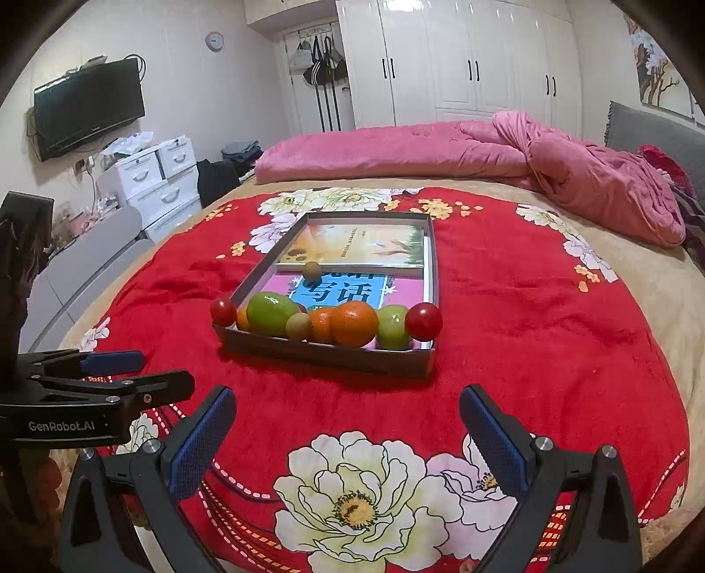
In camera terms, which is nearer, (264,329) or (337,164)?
(264,329)

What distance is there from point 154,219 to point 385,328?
1497 millimetres

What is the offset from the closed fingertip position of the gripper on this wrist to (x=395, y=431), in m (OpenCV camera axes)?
(0.034, 0.058, 0.062)

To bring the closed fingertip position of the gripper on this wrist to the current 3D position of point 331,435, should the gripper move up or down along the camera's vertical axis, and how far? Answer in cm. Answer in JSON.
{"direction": "down", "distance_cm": 6.4}

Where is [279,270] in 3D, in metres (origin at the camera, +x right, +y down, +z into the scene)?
(-0.102, -0.054, 0.378)

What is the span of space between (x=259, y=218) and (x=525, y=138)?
0.798 meters

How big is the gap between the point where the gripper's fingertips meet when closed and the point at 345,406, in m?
0.099

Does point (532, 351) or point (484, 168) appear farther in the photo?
point (484, 168)

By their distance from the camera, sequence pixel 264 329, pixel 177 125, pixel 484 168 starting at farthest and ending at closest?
pixel 177 125, pixel 484 168, pixel 264 329

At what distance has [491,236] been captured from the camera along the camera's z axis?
37.8 cm

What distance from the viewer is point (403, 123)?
2.146 metres

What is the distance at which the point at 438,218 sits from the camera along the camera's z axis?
448 millimetres

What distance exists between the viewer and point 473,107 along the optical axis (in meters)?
1.828

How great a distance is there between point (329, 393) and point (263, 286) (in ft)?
0.626

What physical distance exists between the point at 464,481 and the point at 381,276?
25.7 centimetres

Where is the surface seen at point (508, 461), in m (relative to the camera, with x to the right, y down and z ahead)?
(0.049, 0.048, 0.064)

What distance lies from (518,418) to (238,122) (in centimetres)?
290.5

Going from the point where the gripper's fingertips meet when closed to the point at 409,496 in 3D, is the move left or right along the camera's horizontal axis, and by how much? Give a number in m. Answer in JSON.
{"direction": "right", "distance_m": 0.039}

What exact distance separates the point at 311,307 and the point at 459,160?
2.164 ft

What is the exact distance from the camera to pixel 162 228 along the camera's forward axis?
1.173 meters

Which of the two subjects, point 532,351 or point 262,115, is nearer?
point 532,351

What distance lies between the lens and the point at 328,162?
759 mm

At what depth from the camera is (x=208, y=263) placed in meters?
0.407

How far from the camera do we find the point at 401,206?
50.2 centimetres

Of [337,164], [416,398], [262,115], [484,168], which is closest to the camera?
[416,398]

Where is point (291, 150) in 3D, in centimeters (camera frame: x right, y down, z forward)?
(-20.8, -55.6, 82.3)

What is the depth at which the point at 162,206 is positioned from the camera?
115.7 cm
